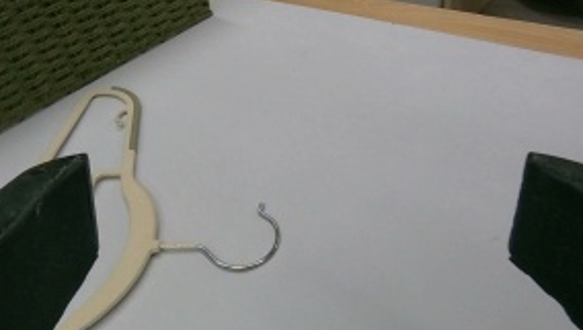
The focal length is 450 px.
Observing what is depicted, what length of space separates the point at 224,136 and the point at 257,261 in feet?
0.432

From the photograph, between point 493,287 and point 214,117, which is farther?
point 214,117

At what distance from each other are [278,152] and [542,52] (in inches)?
11.26

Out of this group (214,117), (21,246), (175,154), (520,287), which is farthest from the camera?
(214,117)

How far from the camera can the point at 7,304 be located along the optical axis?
0.061 m

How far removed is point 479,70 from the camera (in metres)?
0.394

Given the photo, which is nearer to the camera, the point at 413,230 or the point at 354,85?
the point at 413,230

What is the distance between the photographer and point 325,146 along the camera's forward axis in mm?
344

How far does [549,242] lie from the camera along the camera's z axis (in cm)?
8.7

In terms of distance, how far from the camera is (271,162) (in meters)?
0.337

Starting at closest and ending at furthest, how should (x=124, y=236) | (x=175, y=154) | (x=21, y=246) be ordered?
(x=21, y=246), (x=124, y=236), (x=175, y=154)

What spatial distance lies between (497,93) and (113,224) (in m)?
0.312

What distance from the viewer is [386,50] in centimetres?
44.0

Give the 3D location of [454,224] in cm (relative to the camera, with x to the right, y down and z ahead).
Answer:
(9.8, 3.5, 27.7)

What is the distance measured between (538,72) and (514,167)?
0.123m

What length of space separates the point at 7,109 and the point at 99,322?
0.879 ft

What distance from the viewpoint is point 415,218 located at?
0.931ft

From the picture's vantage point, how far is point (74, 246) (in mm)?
79

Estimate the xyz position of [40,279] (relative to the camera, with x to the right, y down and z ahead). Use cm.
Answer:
(-4.0, 1.8, 6.9)

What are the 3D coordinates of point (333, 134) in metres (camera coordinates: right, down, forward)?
(0.033, -0.025, 0.354)

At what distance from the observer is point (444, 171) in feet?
1.018

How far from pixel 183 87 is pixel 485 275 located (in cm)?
31.3

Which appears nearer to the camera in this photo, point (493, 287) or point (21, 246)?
point (21, 246)
